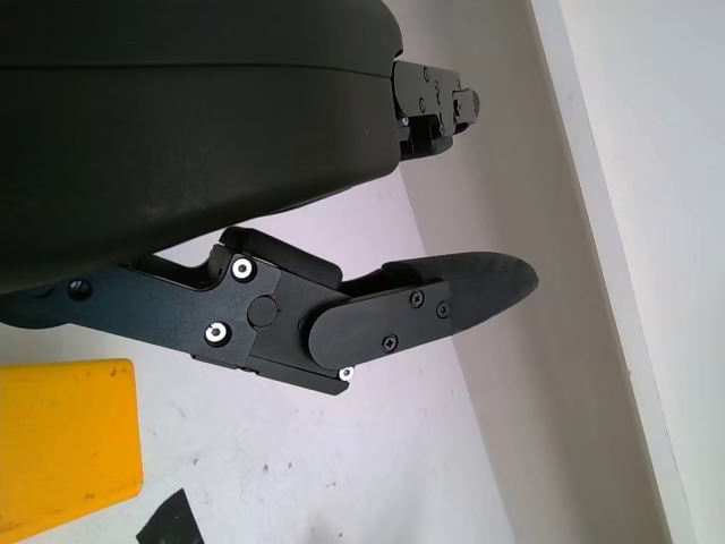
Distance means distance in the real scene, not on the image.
Distance from point [91, 520] to point [637, 455]?
0.691 m
What is the depth value of point [91, 520]?
About 0.175 m from the camera.
Of the two, point [662, 39] and point [637, 455], which is closest to the camera?
Point [662, 39] is closer.
If I'm looking through this camera, how far away is point [529, 117]?
Roughly 0.563 m.
Point [232, 407] is how far from the camera?
Depth: 0.263 m.
